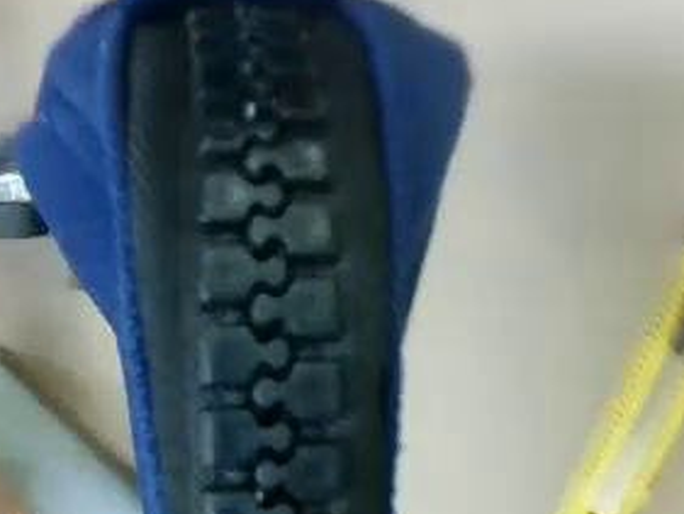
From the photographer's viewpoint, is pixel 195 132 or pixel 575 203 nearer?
pixel 195 132

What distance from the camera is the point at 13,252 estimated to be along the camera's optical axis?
47.8 cm

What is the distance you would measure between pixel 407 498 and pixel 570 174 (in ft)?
0.514

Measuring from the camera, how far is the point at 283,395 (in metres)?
0.079

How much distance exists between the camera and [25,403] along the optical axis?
0.467 m

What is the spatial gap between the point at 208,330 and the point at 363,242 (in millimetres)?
16

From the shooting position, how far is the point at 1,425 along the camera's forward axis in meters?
0.445

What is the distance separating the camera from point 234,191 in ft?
0.255

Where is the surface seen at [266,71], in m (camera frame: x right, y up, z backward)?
(-0.007, 0.018, -0.082)

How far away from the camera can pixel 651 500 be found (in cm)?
32.1

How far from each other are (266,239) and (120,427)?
0.404 m

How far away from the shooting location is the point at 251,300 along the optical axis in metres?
0.078

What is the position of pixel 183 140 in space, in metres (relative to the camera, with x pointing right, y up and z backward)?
(-0.014, 0.011, -0.079)

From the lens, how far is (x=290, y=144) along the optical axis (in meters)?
0.079

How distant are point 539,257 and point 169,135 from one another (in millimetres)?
270

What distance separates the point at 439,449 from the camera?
36.5 centimetres

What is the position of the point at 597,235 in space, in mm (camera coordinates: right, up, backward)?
(96, 10, -321)

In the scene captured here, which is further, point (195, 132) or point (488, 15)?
point (488, 15)

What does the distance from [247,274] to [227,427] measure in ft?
0.047
